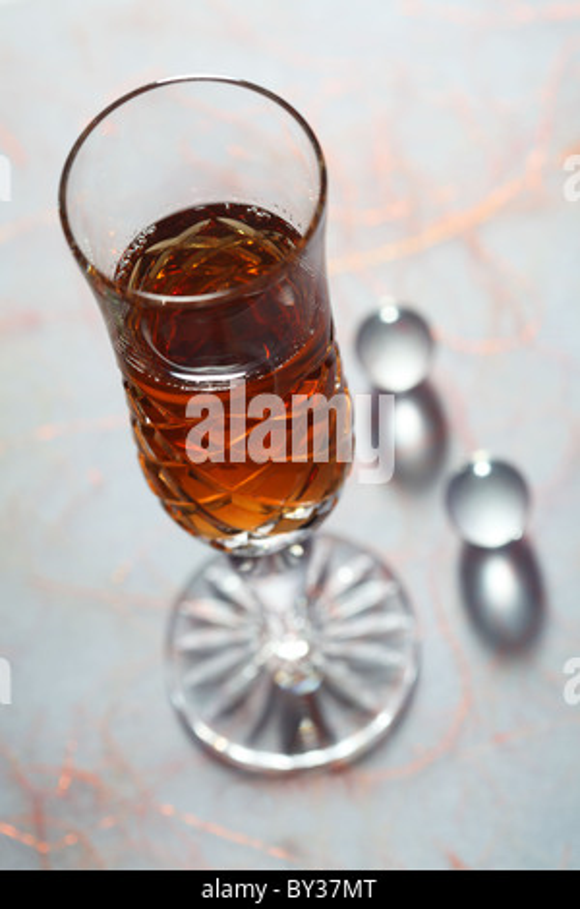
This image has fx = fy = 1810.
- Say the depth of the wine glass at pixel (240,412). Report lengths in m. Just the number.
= 0.333
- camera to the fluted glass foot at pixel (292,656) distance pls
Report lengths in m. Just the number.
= 0.436
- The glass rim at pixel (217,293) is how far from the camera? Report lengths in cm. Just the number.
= 31.3
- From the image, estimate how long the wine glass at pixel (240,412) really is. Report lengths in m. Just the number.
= 0.134
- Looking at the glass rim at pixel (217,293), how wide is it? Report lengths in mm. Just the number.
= 47
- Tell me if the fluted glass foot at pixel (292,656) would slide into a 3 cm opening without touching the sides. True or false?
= false
